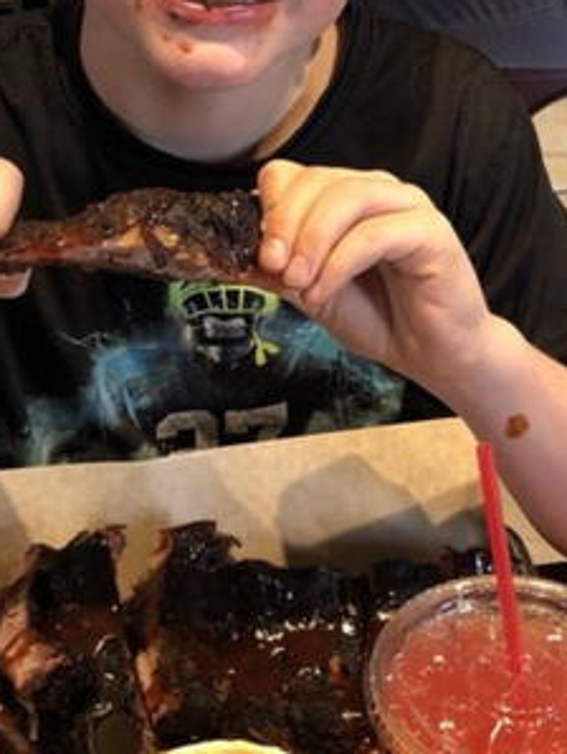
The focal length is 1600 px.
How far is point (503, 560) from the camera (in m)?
0.865
